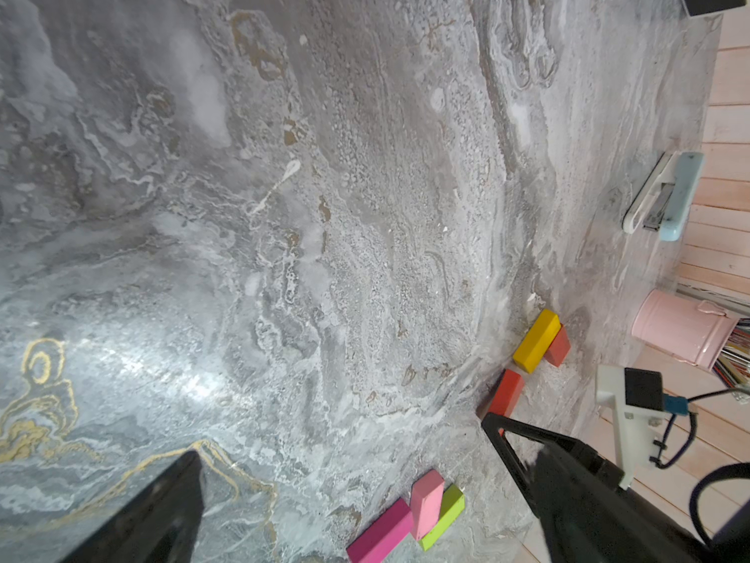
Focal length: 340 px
the lime green rectangular brick at x=453, y=499 L/R: right
the yellow block at x=543, y=333 lateral offset from jaws: right: 6.7 in
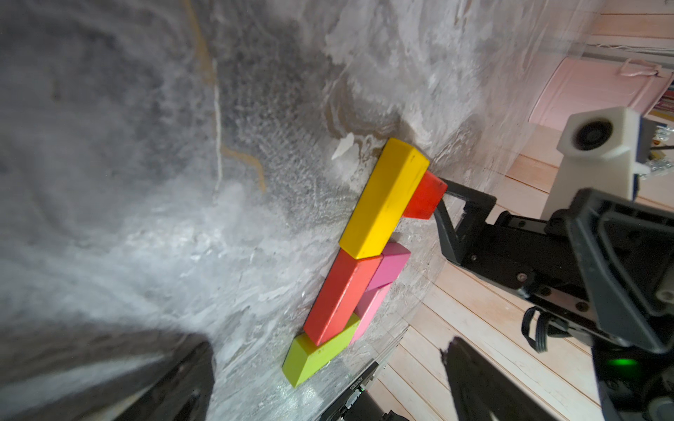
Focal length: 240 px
the yellow block at x=401, y=167 L/R: right
the light pink block at x=370, y=301 lateral offset from jaws: right: 1.2 in
